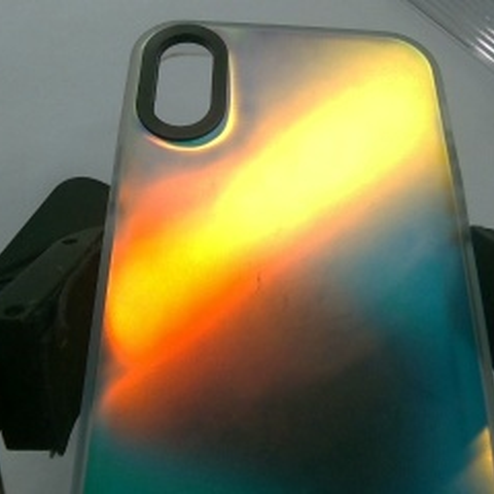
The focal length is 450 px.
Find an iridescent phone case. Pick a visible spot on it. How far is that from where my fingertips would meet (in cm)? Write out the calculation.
Where the fingertips would meet: pixel (281, 272), depth ≈ 11.2 cm
Iridescent phone case: pixel (291, 377), depth ≈ 7.3 cm
Forward = object depth - fingertip depth = 7.3 - 11.2 = -3.9 cm
Right of the fingertips ≈ -0.2 cm
Down from the fingertips ≈ 1.5 cm
Straight-line distance = √(forward² + right² + down²) = √((-3.9)² + (-0.2)² + 1.5²) = 4.2 cm
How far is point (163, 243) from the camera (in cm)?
7.9
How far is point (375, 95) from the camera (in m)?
0.087
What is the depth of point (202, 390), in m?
0.073
